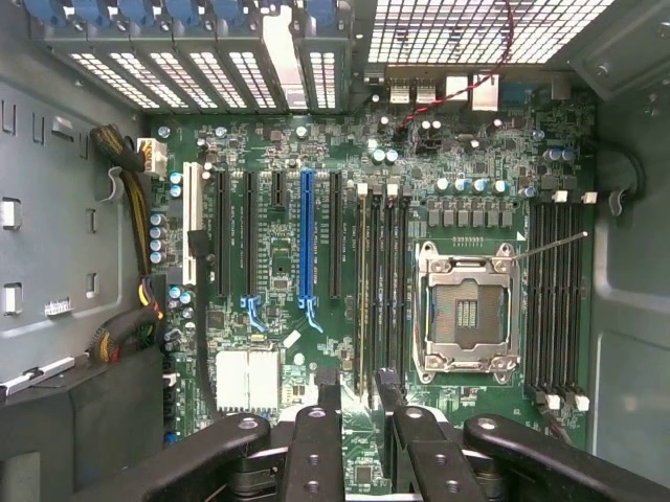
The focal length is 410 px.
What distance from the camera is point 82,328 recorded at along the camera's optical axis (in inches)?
9.18

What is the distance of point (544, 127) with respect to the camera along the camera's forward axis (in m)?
0.295

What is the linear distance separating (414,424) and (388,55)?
21.9cm

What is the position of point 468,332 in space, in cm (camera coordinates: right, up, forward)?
(9.7, -5.4, 29.5)

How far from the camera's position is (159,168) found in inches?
11.25

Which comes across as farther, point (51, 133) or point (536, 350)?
point (536, 350)

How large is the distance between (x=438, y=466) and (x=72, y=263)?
0.729 ft

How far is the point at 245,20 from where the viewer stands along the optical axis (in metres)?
0.187

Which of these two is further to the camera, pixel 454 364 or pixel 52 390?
pixel 454 364

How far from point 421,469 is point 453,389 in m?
0.236

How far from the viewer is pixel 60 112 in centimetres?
21.3

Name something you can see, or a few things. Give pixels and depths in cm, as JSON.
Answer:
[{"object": "motherboard", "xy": [272, 261], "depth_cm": 30.0}, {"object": "bare processor socket", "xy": [465, 307], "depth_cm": 29.6}]

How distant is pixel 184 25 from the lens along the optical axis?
0.612ft

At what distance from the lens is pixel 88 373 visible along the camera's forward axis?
209 millimetres

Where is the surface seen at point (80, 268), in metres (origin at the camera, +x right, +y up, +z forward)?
(-0.144, -0.007, 0.232)

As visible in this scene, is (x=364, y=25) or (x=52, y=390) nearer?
(x=52, y=390)

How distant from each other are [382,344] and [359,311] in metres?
0.029

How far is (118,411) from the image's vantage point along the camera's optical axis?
22.4 centimetres
